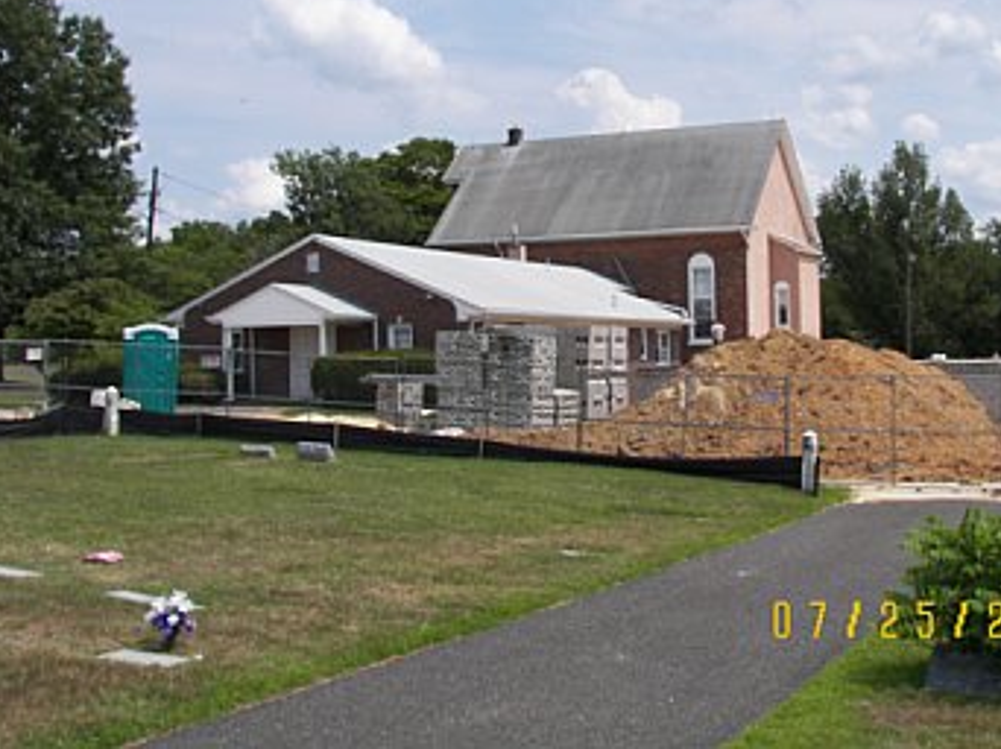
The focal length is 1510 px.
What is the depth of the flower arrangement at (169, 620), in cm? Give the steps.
Endpoints: (158, 641), (199, 605)
Physical size ≈ 32.4 cm
Apparent size = √((199 − 158)² + (641 − 605)²) = 55 px
Depth = focal length × physical size / apparent size = 1510 × 32.4 / 55 = 889.5 cm
